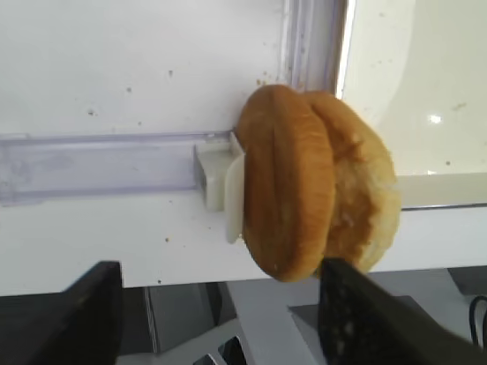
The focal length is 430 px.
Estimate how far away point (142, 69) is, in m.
0.216
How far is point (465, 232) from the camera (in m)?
0.284
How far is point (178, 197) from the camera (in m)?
0.248
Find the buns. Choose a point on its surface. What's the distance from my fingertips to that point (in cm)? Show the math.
Where the fingertips would meet: at (222, 290), depth: about 12.1 cm
Buns: at (316, 182), depth: about 15.4 cm
Forward = object depth - fingertip depth = 15.4 - 12.1 = 3.3 cm
Right of the fingertips: about 3.4 cm
Down from the fingertips: about -3.1 cm
Total distance = sqrt(forward^2 + right^2 + down^2) = sqrt(3.3^2 + 3.4^2 + (-3.1)^2) = 5.7 cm
